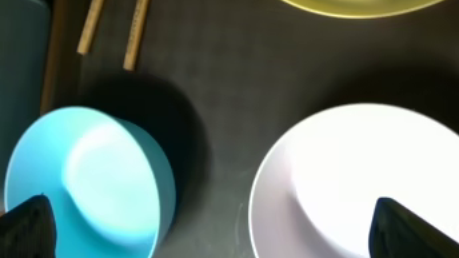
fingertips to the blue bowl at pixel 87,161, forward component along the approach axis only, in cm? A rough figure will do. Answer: 19 cm.
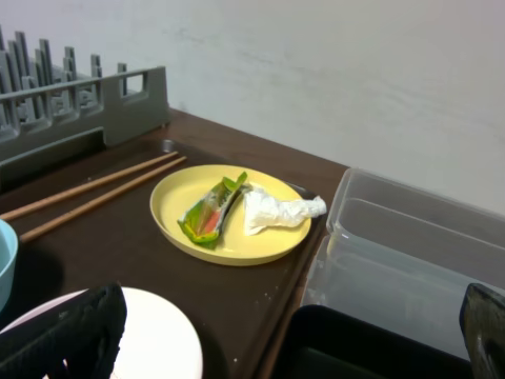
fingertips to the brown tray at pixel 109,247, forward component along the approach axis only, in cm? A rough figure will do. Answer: 20 cm.
